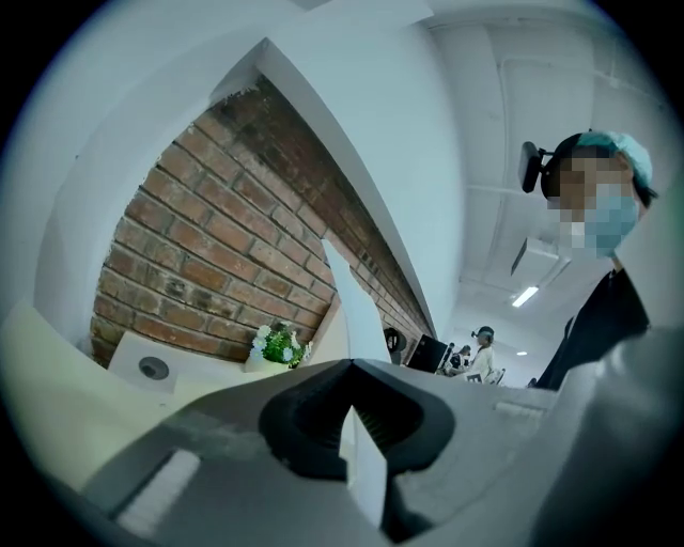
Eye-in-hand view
Q1. What's the depth of the point at <313, 339> in this frame in cm? Reply in plain English.
A1. Roughly 58.5 centimetres.

Q2. what is distance of the point at <421, 286> to the camera
Give it in cm. Reply in plain English.
A2. Looks like 99.2 centimetres.

Q3. So how far away from us is the point at <417, 262> in this picture in cm? Reply in plain English.
A3. Approximately 81.5 centimetres.

Q4. Let me know the depth of the point at <377, 162>. Give it in cm. Reply in plain English.
A4. 40.2 centimetres.

Q5. The point at <341, 346> and the point at <460, 147>: how much farther off is the second one in cm? Reply in plain English.
A5. 39.7 centimetres farther.

